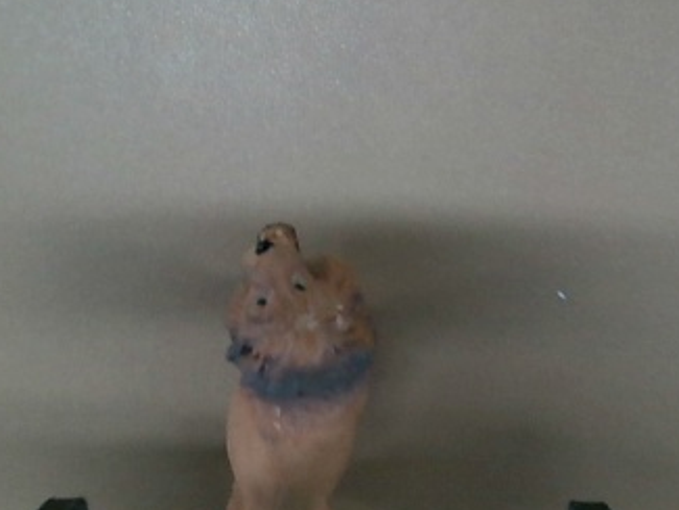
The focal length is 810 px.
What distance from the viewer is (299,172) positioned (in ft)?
0.76

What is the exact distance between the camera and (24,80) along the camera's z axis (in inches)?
8.82

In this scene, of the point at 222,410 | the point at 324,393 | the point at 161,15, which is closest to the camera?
the point at 324,393

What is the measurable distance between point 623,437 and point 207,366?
12.8 cm

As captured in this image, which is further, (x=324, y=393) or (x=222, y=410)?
(x=222, y=410)

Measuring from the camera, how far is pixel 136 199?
23.0 centimetres

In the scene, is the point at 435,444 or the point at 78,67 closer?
the point at 78,67

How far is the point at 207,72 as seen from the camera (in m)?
0.23

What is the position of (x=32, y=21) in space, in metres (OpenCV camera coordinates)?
(-0.084, -0.064, 0.221)

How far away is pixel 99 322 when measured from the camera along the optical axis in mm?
236

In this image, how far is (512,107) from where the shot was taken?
0.23 metres

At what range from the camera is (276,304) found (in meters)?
0.17

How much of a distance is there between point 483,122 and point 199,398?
0.12m

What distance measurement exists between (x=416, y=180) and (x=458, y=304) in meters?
0.04

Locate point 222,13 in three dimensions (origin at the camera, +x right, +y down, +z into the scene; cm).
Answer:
(-3.2, -6.7, 22.2)

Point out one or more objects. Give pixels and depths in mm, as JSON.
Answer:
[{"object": "lion statue", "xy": [299, 425], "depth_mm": 185}]

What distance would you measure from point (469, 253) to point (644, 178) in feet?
0.18

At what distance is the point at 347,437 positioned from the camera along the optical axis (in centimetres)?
19.4
